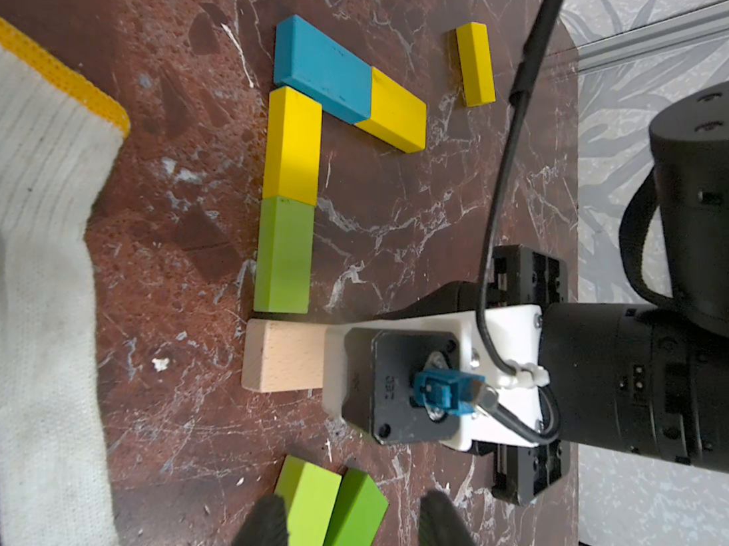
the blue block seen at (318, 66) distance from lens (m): 0.224
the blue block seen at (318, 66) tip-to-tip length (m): 0.063
